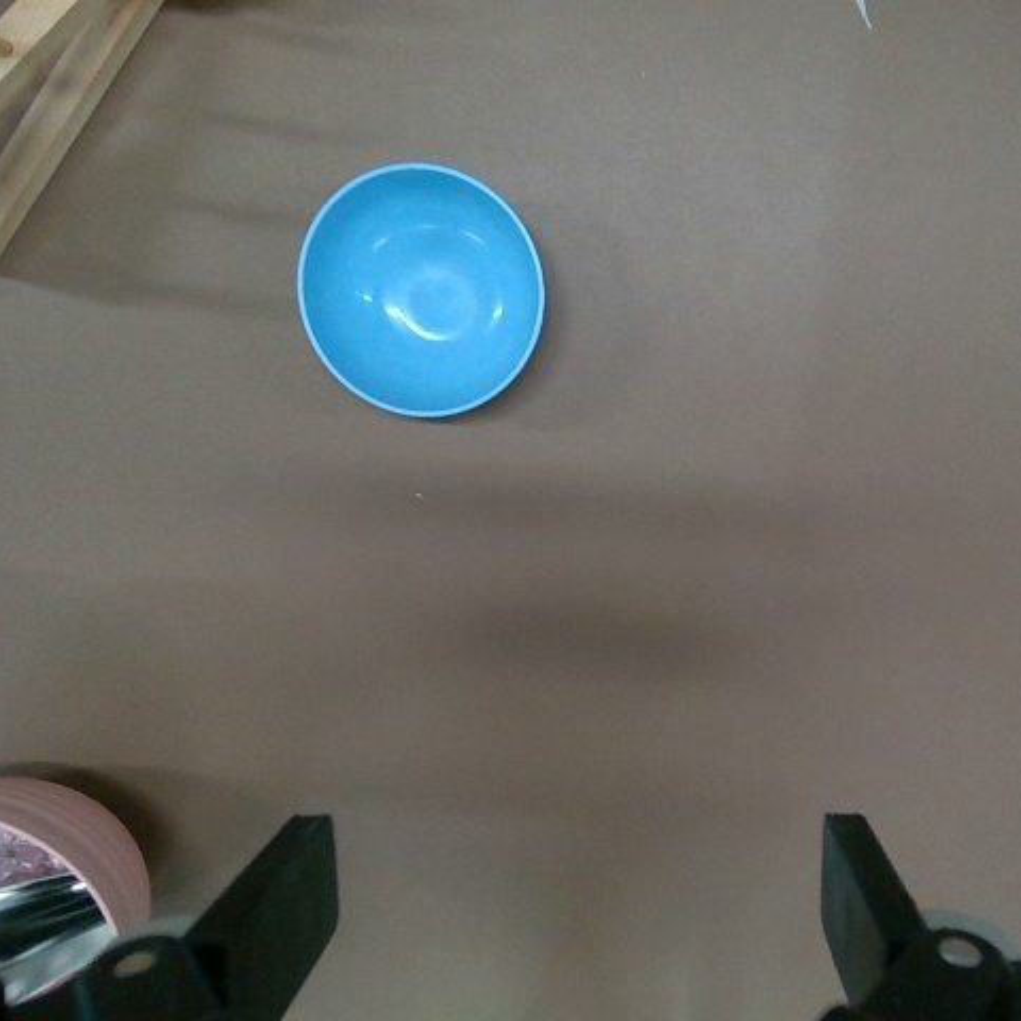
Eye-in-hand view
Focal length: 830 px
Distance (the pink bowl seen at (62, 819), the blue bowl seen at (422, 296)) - 394 millimeters
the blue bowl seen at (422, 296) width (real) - 135 millimeters
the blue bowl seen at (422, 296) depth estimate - 493 millimeters
